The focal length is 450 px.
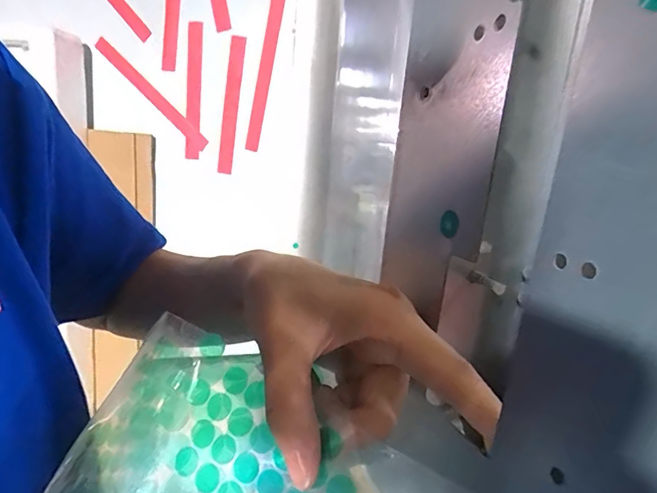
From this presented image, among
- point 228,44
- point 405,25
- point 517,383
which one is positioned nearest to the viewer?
point 517,383

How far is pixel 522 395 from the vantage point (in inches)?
6.20

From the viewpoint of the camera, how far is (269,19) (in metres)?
0.824

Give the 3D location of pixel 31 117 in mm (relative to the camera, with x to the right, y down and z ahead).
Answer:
(-145, -63, 221)

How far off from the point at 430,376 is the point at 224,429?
0.301ft

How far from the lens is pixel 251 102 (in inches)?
33.84

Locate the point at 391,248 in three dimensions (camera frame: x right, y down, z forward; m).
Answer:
(0.031, 0.001, 0.223)

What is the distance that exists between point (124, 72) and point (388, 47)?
1285mm

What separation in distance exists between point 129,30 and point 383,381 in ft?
3.142

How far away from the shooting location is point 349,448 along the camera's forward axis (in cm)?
17.5

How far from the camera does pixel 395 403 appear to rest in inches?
7.09

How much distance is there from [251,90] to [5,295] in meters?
0.727

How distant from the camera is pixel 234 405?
0.641 feet

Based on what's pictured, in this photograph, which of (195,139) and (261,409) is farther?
(195,139)

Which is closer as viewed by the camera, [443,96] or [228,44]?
[443,96]

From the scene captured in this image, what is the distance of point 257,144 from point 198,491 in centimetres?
75.7

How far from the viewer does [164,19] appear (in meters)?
0.874

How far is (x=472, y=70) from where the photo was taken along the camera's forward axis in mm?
172

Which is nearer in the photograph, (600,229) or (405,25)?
(600,229)

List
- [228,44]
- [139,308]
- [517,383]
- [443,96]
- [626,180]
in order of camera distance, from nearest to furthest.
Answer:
[626,180], [517,383], [443,96], [139,308], [228,44]

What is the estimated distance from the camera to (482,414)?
0.554ft

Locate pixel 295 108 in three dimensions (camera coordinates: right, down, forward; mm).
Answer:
(-63, -265, 866)

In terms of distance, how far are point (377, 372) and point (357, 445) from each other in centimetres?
3.0
